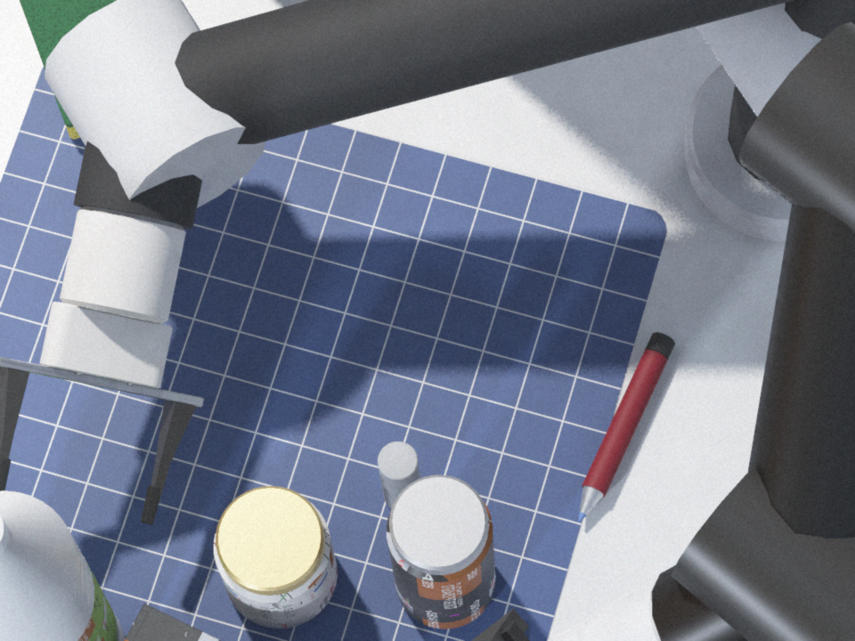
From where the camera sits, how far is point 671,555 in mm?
2034

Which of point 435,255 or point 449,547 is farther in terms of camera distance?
point 435,255

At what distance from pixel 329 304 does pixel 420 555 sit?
10.46 inches

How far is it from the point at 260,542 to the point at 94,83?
30.0 centimetres

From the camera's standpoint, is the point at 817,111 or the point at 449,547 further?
the point at 449,547

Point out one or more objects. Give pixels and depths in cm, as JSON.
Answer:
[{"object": "jar", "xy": [275, 557], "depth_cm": 194.3}]

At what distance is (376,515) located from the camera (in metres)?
2.049

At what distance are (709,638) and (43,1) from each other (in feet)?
2.664

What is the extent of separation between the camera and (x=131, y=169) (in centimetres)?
192.6

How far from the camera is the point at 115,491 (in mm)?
2060

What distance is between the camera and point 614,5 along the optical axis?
1864 millimetres

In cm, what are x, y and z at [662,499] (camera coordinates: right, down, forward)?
(15.2, 11.6, 204.6)

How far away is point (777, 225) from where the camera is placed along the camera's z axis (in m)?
2.070

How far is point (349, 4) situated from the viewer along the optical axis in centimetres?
191.2

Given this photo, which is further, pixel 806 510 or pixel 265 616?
pixel 265 616

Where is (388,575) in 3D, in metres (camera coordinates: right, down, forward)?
(-0.025, 0.164, 2.035)

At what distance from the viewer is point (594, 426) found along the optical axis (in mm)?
2063
